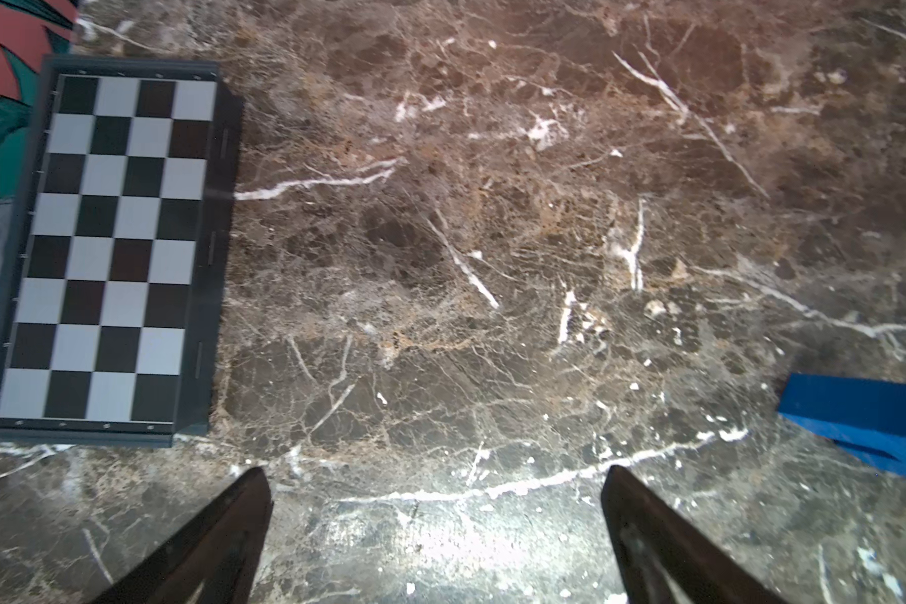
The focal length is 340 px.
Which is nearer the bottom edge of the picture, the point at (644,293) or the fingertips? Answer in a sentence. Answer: The fingertips are closer to the bottom edge than the point at (644,293).
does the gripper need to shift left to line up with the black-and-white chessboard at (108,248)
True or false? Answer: true
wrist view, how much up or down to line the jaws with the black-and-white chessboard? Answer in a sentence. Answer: Relative to where the jaws point in the wrist view, the black-and-white chessboard is 0.4 inches up.
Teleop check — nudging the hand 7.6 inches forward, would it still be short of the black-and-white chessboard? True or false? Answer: false
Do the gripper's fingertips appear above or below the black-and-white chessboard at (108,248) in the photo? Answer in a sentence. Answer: In the photo, the gripper's fingertips are below the black-and-white chessboard at (108,248).
